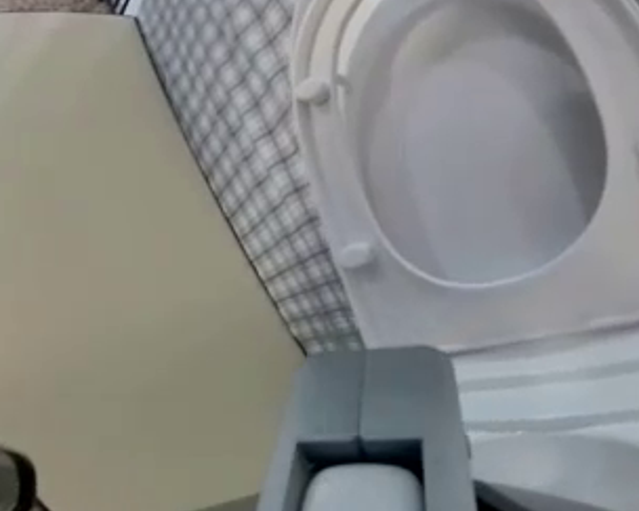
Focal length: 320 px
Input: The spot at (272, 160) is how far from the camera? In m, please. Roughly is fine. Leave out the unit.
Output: 0.85
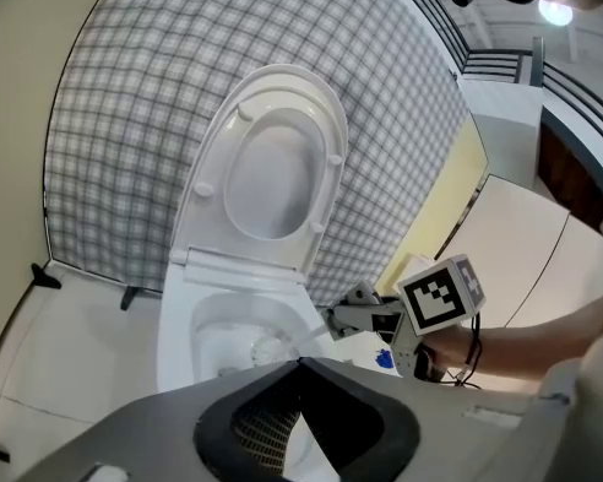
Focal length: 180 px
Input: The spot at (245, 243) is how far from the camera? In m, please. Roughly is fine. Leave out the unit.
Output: 0.44
